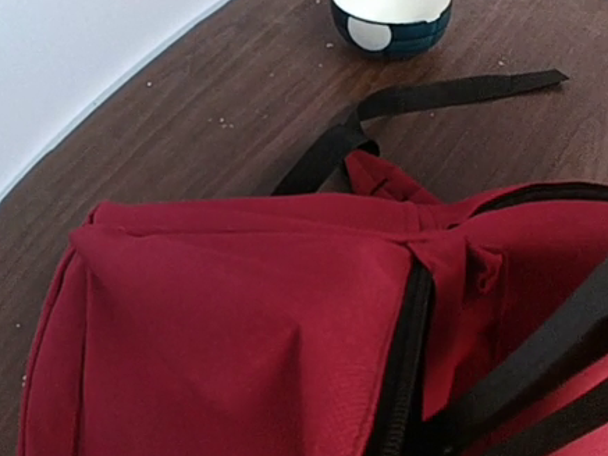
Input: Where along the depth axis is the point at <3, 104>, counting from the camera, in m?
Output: Approximately 0.383 metres.
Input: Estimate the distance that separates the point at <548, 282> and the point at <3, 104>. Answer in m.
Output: My estimate is 0.468 metres.
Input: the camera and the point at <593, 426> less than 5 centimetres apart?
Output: No.
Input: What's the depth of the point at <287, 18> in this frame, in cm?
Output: Its depth is about 48.3 centimetres.
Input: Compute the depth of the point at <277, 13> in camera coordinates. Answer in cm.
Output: 48.9 centimetres.
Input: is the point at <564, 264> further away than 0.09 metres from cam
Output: Yes.
